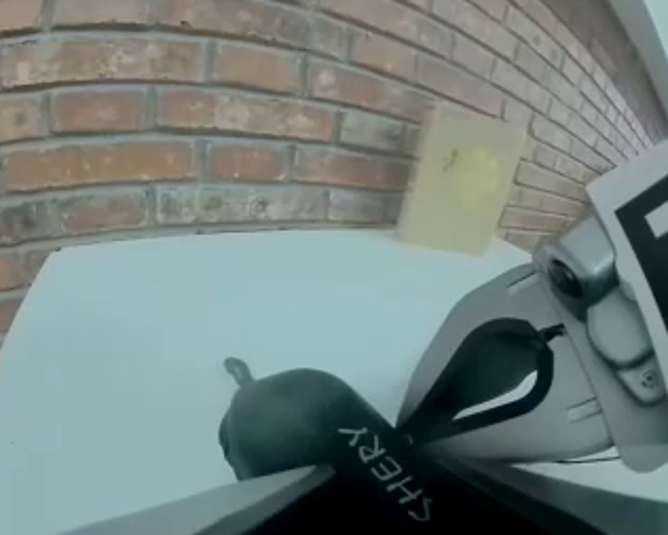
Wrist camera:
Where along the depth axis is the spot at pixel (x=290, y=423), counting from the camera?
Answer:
About 11.2 centimetres
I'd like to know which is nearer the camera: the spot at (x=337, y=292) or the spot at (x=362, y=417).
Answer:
The spot at (x=362, y=417)
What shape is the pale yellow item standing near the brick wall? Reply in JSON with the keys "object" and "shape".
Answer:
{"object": "pale yellow item", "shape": "rectangular"}
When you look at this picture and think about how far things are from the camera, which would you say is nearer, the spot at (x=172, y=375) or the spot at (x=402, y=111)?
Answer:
The spot at (x=172, y=375)
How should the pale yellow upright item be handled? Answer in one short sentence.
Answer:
Grip it gently by its side edges so it doesn't tip over or get crushed.
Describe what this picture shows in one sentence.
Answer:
A gripper is over a white surface beside a brick wall, with a black item with white lettering close to the camera and a pale yellow rectangular item standing near the wall.
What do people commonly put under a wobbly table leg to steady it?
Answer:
A folded piece of paper or cardboard
